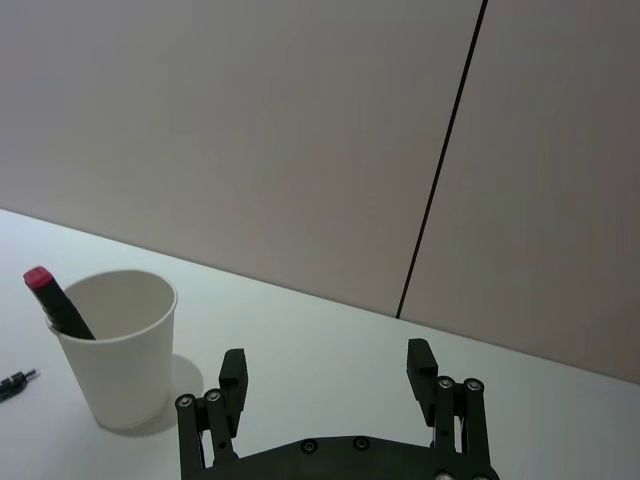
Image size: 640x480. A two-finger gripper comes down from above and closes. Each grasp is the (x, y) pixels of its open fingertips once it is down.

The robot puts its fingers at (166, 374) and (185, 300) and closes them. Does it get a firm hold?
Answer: No

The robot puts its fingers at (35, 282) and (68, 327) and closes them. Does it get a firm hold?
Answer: No

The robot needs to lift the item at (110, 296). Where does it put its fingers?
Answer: [[35, 323], [79, 249]]

